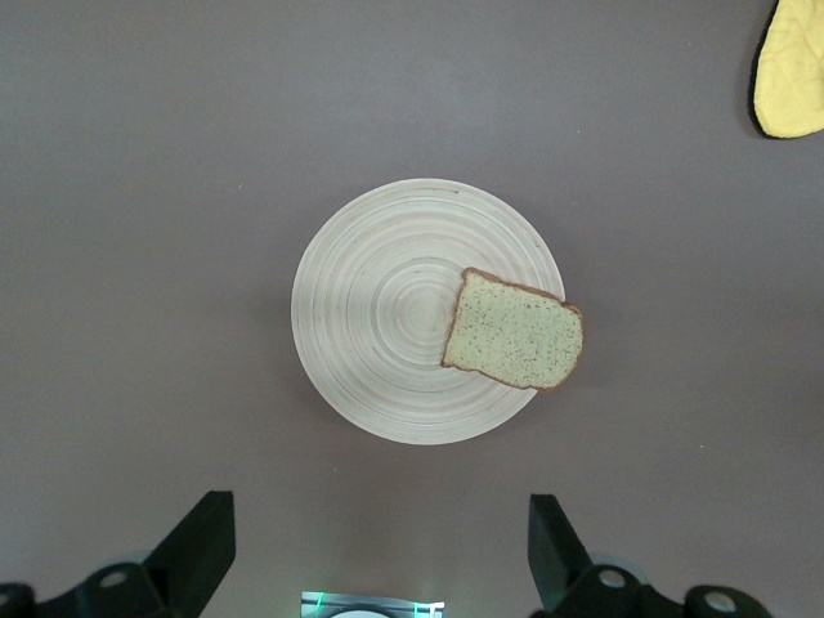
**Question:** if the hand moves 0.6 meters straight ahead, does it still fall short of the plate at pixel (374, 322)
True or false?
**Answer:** False

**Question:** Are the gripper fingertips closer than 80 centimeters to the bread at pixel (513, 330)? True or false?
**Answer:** True

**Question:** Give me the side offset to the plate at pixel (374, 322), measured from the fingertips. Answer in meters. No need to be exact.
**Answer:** Left 0.04 meters

